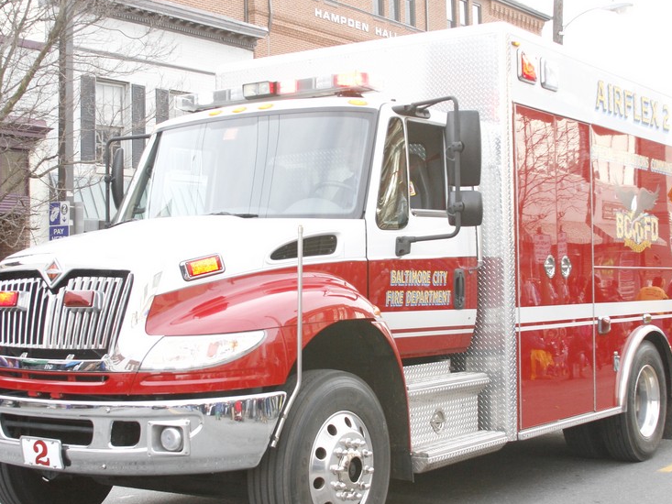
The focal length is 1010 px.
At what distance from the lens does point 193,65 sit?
84.7 feet

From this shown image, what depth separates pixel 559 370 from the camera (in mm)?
7418

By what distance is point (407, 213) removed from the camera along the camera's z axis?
626 cm

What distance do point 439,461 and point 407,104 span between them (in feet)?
7.09

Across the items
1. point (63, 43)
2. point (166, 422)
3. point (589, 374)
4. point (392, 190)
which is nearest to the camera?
point (166, 422)

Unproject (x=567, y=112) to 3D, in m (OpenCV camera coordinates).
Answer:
(1.77, -1.07, 7.72)

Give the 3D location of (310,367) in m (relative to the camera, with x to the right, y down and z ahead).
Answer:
(-0.14, 0.65, 5.74)

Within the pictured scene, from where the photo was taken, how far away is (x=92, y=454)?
4890mm

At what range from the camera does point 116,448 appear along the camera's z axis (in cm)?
486

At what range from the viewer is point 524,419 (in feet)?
22.9

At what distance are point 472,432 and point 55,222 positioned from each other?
32.0 ft

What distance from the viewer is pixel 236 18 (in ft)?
91.2

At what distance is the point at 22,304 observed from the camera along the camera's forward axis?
526 centimetres

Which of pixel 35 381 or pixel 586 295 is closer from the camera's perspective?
pixel 35 381

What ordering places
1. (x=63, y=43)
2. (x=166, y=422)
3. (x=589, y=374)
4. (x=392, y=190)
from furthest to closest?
(x=63, y=43), (x=589, y=374), (x=392, y=190), (x=166, y=422)

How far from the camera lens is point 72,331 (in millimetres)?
5037

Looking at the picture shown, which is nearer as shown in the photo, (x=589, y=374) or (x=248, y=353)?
(x=248, y=353)

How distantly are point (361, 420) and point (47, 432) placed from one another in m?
1.65

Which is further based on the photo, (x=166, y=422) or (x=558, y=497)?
(x=558, y=497)

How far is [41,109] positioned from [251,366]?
17.1 metres

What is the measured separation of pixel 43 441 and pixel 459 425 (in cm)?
275

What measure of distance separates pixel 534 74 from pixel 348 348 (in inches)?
105

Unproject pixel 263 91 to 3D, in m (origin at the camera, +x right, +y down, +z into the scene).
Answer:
(-0.47, -1.04, 6.56)
